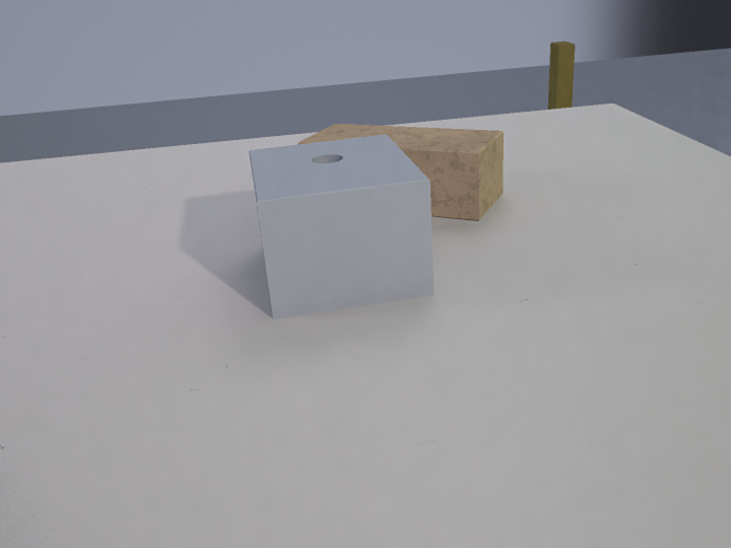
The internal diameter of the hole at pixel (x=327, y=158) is 0.5 inches.
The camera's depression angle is 25 degrees.
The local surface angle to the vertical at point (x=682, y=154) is 90 degrees.
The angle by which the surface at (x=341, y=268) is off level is 90 degrees.
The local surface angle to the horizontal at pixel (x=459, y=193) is 90 degrees.
